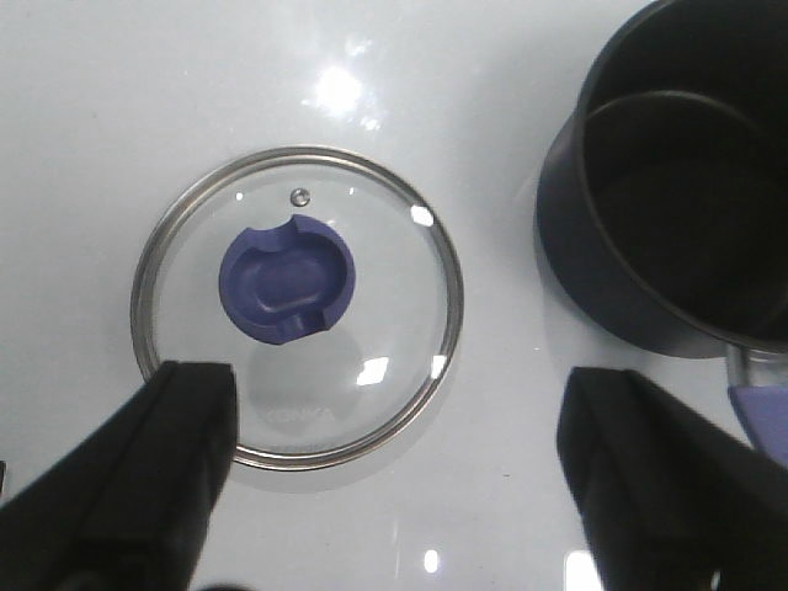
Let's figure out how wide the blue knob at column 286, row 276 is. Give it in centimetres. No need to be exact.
Close to 6 cm.
